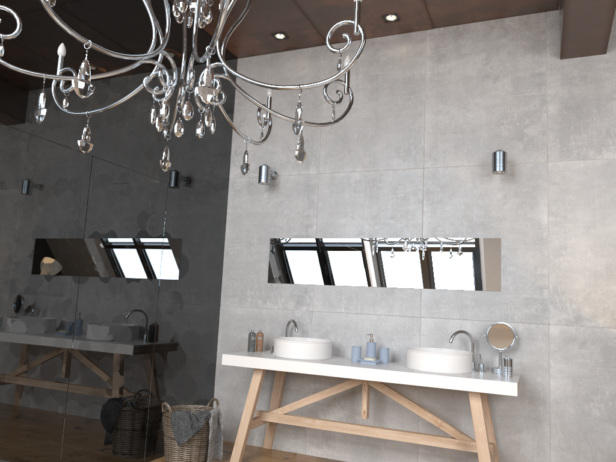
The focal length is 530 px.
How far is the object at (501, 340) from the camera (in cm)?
360.2
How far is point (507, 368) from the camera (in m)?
3.38
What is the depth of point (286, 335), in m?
4.13
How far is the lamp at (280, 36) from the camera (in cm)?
446.6
